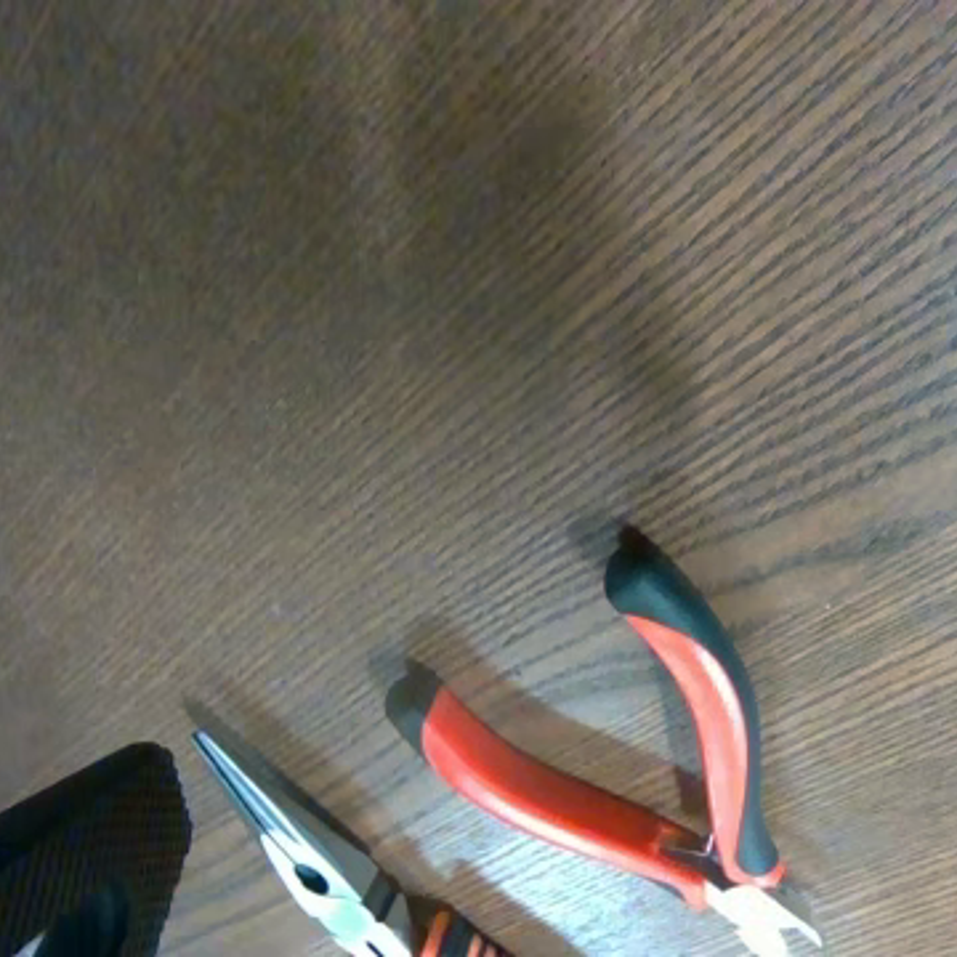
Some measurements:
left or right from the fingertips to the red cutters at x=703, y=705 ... right
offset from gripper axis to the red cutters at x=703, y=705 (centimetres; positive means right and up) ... (2, -3)
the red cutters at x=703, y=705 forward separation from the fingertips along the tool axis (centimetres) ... 6
